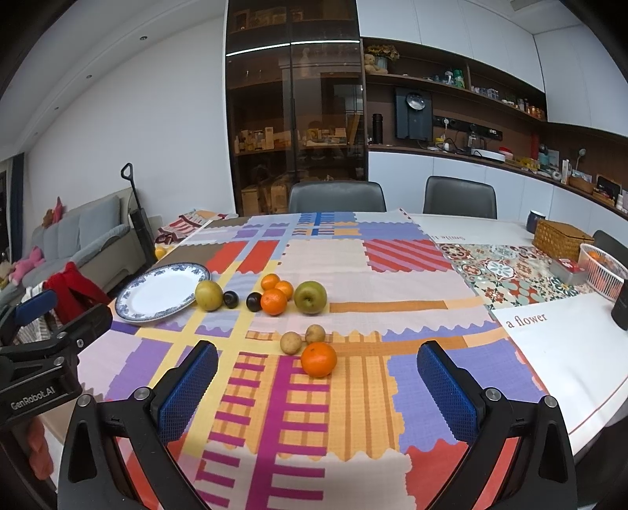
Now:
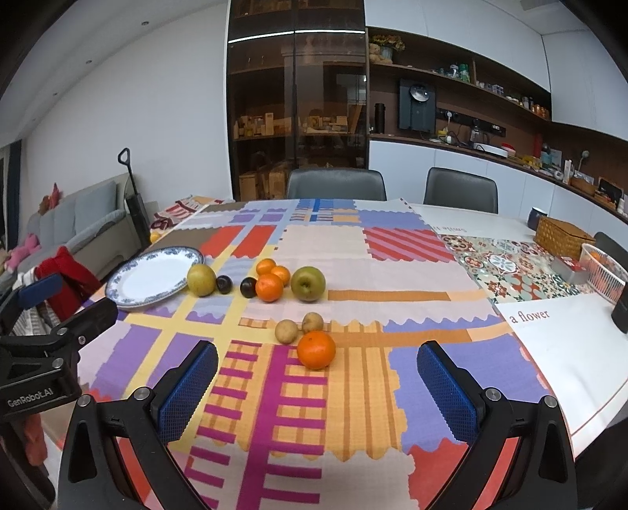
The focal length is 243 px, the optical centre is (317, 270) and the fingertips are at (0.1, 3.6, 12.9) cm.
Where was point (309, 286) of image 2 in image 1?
[311, 300]
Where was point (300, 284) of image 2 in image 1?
[303, 298]
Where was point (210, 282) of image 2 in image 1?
[217, 297]
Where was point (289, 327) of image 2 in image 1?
[293, 339]
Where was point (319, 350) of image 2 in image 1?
[320, 360]
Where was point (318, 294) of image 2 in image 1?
[320, 307]
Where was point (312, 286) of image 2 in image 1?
[314, 299]
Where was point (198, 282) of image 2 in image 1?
[206, 297]
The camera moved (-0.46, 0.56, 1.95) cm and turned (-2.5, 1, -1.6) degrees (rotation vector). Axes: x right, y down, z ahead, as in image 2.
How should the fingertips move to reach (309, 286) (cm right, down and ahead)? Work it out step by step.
Match in image 1: (311, 300)
Lens distortion: small
Without the rotation = (311, 300) rotated by (2.5, -1, 1.6) degrees = (306, 289)
Disparity in x = 306 - 309 = -3 px, too small to triangulate
Depth by eye: about 32.3 cm
Right of the camera: about -1.2 cm
Down from the camera: about 2.2 cm
From the fingertips = (right, down, depth) - fingertips = (-1.2, 2.2, 32.3) - (0.1, 3.6, 12.9) = (-1.3, -1.4, 19.4) cm
Between the fingers? no
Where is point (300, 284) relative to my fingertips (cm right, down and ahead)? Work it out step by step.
Match in image 1: (303, 298)
Lens distortion: small
Without the rotation = (303, 298) rotated by (2.5, -1, 1.6) degrees = (298, 287)
Disparity in y = 287 - 284 = 3 px, too small to triangulate
Depth by eye: about 32.4 cm
Right of the camera = (x - centre x) * depth / focal length = (300 - 317) * 32.4 / 243 = -2.3 cm
Down from the camera = (y - centre y) * depth / focal length = (284 - 270) * 32.4 / 243 = 1.9 cm
From the fingertips = (right, down, depth) - fingertips = (-2.3, 1.9, 32.4) - (0.1, 3.6, 12.9) = (-2.4, -1.7, 19.5) cm
Between the fingers? no
